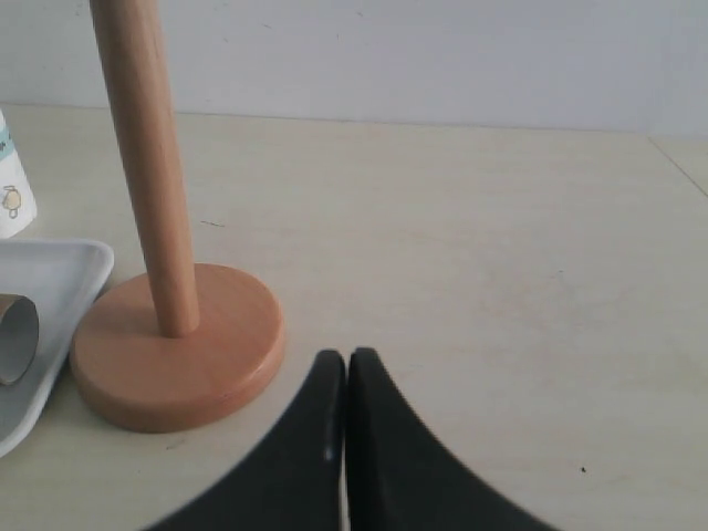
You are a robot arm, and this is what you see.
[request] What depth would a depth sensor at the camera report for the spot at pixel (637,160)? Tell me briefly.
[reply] Roughly 60.6 cm from the viewpoint.
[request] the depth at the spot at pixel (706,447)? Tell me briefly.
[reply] 30.9 cm or so.
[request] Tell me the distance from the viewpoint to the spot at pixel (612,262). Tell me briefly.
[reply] Looks like 45.0 cm.
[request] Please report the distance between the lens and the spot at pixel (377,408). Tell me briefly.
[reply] That's 9.0 cm.
